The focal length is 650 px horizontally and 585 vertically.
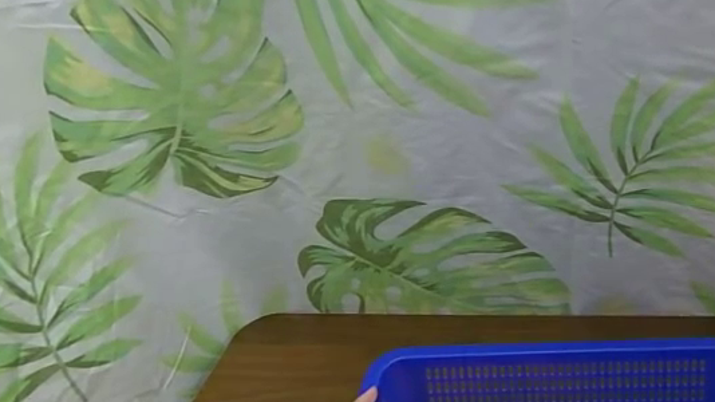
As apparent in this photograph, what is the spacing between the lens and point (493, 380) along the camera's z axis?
0.595 metres

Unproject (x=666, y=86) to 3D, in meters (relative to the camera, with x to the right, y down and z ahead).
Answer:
(0.252, -0.104, 0.490)

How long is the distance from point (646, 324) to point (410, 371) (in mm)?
282

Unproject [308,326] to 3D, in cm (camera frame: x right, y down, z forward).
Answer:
(-5.0, 16.0, 80.8)

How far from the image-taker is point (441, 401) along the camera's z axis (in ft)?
1.999

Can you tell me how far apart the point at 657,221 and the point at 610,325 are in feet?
0.536

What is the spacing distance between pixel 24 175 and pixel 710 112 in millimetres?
548

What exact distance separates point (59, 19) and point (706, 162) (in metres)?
0.558

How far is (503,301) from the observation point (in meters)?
0.738

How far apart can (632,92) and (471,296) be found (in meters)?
0.340

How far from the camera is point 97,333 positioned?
2.095 ft

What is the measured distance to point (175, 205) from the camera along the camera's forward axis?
70.8 cm

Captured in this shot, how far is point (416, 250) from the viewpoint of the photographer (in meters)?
0.712

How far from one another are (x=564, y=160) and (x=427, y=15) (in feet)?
0.635

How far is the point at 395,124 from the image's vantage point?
610 mm

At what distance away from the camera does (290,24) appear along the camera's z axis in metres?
0.587

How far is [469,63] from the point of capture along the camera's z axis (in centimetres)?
54.6

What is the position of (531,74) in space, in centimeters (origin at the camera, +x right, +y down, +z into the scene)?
(14.6, -12.0, 53.4)
